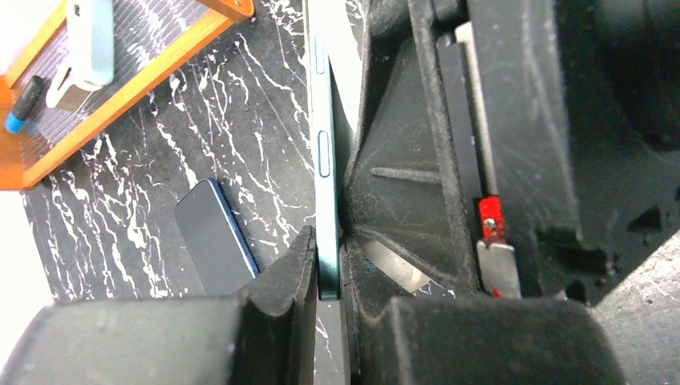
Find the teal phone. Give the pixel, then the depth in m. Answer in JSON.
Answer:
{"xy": [324, 152], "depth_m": 0.122}

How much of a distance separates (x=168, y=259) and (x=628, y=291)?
15.65 inches

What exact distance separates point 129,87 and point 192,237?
0.593ft

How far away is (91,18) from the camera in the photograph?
1.224ft

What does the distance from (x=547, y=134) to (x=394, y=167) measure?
57 millimetres

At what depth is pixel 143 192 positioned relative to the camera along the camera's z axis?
15.98 inches

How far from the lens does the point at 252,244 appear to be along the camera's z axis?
32.0cm

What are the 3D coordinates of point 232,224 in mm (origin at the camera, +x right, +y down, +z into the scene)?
(-94, 26, 323)

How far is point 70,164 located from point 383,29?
1.885 feet

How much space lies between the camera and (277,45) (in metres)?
0.299

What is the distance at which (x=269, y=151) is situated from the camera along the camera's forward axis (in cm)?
30.6

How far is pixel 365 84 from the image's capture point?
92 millimetres

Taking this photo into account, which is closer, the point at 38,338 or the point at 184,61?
the point at 38,338

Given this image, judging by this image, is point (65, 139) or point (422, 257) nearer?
point (422, 257)

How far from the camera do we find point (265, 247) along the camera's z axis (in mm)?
313

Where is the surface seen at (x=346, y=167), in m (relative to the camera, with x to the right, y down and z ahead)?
(0.004, -0.010, 0.126)

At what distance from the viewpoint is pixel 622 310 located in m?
0.186

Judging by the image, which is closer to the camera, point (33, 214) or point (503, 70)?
point (503, 70)
